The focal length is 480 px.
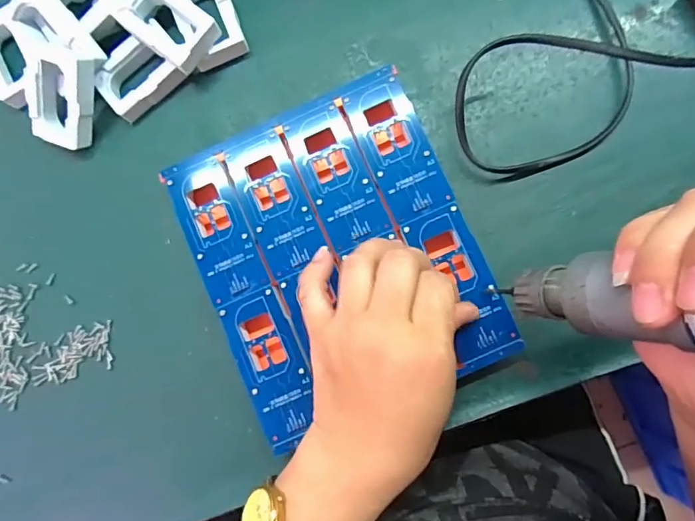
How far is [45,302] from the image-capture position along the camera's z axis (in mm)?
322

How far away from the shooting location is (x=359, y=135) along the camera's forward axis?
0.967 ft

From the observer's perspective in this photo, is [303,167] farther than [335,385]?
Yes

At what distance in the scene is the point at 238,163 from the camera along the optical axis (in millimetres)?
301

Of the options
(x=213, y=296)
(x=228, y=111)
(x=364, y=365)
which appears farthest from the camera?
(x=228, y=111)

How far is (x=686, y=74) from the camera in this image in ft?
0.976

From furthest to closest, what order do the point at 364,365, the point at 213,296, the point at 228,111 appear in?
1. the point at 228,111
2. the point at 213,296
3. the point at 364,365

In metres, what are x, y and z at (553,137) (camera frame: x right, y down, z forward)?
(0.130, -0.078, 0.304)

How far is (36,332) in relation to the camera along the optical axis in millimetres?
323

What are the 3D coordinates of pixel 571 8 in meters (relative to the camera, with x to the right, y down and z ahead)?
(0.144, -0.162, 0.309)

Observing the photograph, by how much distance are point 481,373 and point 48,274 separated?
0.964 feet

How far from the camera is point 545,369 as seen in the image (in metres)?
0.290

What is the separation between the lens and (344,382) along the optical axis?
0.757 feet

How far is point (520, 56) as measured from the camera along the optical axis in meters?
0.310

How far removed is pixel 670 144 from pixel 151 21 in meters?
0.343

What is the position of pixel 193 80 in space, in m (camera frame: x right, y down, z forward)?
(-0.106, -0.124, 0.331)

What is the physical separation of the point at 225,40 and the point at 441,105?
0.148 m

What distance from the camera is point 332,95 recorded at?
29.6 centimetres

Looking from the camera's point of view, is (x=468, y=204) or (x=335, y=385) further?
(x=468, y=204)

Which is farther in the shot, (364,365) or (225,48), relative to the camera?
(225,48)

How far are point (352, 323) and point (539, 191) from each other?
0.155 meters

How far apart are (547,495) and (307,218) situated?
239 millimetres

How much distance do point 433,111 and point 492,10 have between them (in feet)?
0.247
